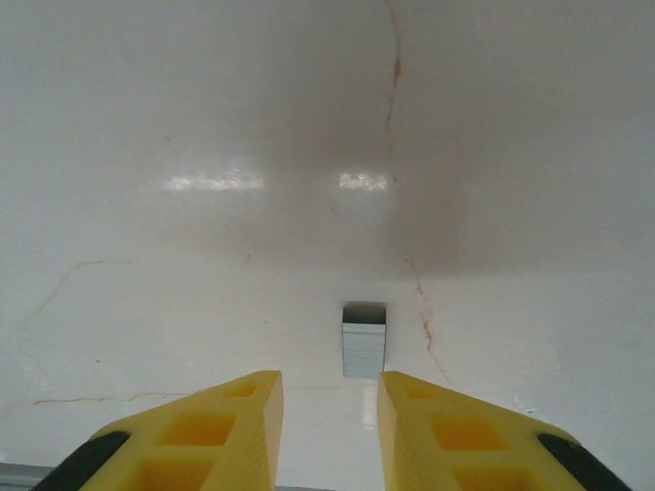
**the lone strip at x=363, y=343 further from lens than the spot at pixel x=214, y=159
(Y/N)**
Y

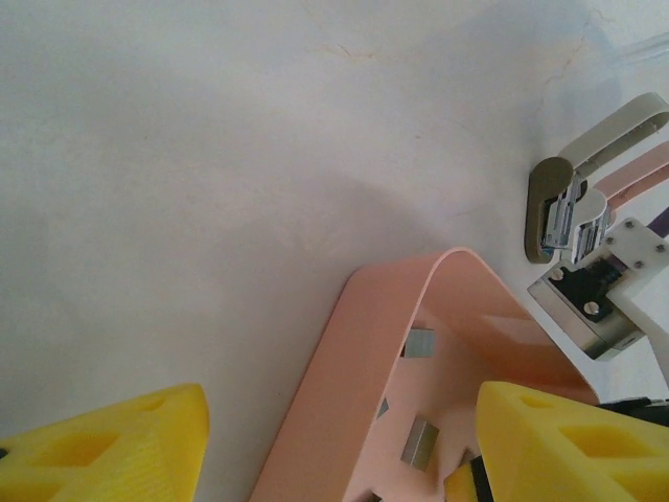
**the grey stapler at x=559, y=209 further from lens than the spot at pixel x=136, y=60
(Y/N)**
Y

